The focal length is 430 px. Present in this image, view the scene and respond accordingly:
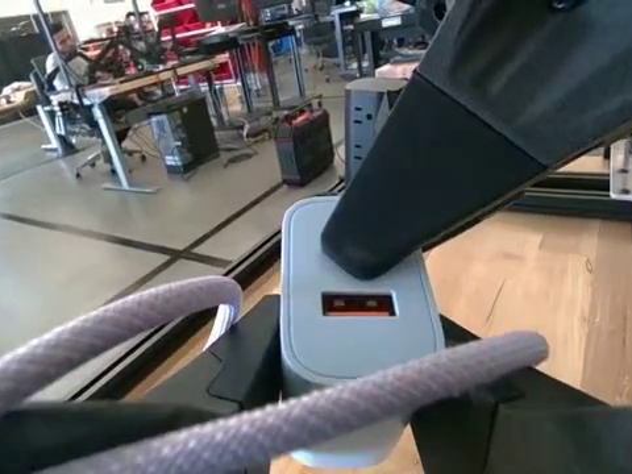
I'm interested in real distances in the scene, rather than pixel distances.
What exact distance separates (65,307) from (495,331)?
213.5 cm

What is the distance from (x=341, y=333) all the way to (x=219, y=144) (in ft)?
12.860

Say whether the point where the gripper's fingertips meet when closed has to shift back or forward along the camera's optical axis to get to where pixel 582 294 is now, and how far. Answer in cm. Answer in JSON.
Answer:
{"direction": "forward", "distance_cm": 22.1}

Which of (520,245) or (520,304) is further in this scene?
(520,245)

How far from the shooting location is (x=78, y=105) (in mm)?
3065

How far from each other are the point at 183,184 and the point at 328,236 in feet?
10.860

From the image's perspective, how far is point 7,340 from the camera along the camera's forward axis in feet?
5.947

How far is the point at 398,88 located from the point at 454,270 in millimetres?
178

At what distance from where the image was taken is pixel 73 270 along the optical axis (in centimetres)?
228.5

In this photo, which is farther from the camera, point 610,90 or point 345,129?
point 345,129

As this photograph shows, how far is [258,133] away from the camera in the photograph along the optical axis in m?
3.866

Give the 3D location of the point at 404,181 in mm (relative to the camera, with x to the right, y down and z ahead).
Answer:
(17, -11, 82)

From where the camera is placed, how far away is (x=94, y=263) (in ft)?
7.574

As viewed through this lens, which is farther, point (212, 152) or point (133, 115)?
point (212, 152)

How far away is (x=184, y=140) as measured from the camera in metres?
3.353

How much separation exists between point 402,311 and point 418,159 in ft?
0.093

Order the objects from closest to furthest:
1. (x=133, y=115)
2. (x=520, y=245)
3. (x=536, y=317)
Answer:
(x=536, y=317) < (x=520, y=245) < (x=133, y=115)

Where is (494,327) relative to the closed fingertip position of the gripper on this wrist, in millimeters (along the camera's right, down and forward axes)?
(124, 46, 205)

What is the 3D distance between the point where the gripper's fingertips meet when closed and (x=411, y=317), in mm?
36

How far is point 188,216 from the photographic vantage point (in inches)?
104.75

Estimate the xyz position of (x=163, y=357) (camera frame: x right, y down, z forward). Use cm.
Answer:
(-12.2, 9.6, 33.4)

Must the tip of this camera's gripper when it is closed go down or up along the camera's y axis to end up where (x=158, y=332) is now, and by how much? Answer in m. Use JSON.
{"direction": "down", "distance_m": 0.058}

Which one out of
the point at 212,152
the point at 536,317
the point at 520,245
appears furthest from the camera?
the point at 212,152

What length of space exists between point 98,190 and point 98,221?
69.3cm

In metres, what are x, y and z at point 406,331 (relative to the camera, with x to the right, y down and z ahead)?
(0.015, 0.016, 0.074)

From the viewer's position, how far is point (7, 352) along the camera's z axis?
1.736 m

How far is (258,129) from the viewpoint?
3.828m
